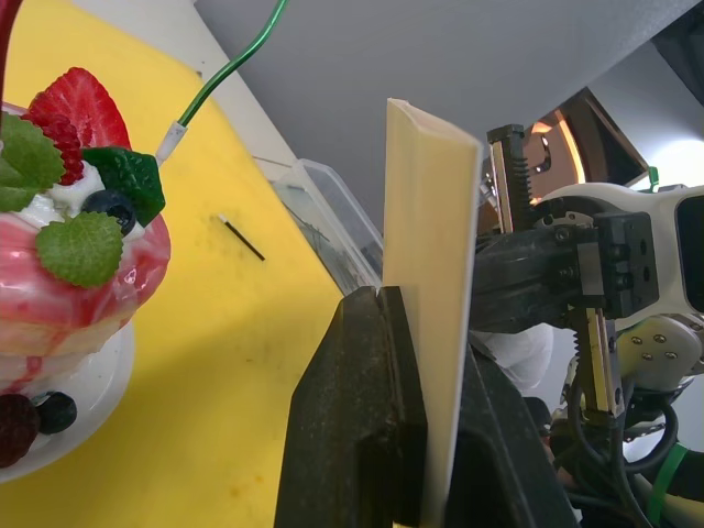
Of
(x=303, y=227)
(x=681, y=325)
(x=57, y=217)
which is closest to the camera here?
(x=57, y=217)

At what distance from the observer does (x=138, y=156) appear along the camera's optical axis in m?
0.136

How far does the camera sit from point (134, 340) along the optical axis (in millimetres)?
205

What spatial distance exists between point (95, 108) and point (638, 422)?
36.2 centimetres

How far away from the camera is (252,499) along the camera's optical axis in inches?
8.08

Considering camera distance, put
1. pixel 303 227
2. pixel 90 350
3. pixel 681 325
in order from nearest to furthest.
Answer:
pixel 90 350
pixel 681 325
pixel 303 227

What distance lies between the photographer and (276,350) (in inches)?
11.65

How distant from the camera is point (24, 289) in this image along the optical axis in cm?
10.8

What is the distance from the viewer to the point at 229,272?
307 mm

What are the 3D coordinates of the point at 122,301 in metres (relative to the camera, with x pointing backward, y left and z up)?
(-0.132, 0.070, -0.010)

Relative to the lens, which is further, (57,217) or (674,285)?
(674,285)

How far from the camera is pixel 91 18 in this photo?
387mm

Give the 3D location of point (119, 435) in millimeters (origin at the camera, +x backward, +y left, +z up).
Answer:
(-173, 93, -67)

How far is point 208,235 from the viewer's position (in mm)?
314

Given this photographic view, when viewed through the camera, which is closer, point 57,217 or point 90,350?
point 57,217

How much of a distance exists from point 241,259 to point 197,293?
0.235 feet

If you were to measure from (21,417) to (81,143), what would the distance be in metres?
0.084

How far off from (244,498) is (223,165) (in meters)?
0.300

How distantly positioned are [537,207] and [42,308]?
0.175 m

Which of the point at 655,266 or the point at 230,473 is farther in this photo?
the point at 230,473

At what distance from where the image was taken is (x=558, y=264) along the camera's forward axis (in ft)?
0.483

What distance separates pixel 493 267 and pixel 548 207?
0.061m

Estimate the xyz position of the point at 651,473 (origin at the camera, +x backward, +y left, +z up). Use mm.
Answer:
(-300, -206, -142)
